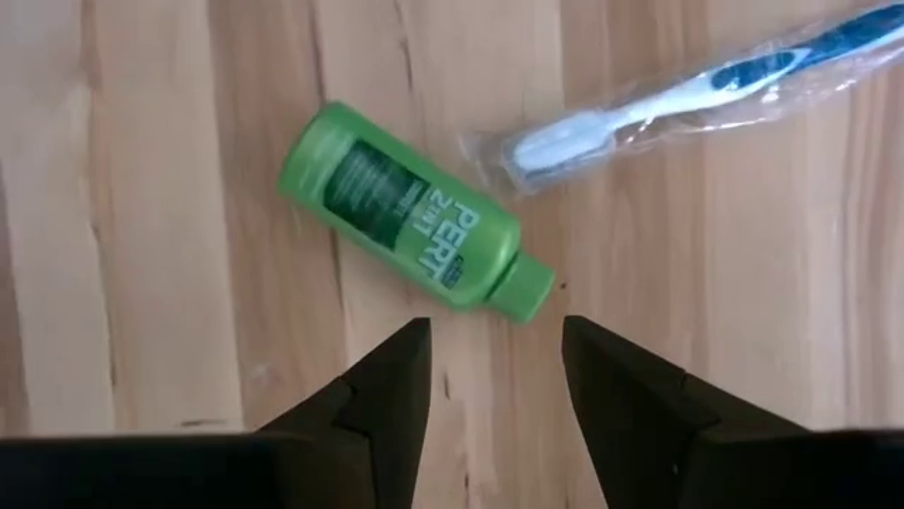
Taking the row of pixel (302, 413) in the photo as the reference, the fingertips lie above it.
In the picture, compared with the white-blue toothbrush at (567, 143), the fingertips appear lower.
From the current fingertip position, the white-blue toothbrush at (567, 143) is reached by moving 1 in to the right, 1 in up and 3 in forward.
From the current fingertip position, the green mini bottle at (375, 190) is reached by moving 2 in to the left, 1 in up and 2 in forward.
